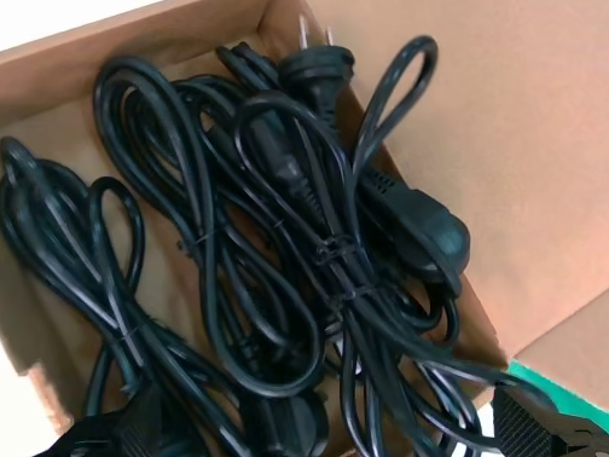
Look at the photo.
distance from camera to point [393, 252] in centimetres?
I'd say 22.7 cm.
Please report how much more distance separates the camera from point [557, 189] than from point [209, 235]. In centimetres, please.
The gap is 3.3 cm.
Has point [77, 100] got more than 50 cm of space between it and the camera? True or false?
False.
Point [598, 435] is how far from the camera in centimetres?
11.1 cm, roughly.
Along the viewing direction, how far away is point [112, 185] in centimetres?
Depth: 22.4 cm.
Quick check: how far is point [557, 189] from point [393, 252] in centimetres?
Estimated: 10.3 cm.
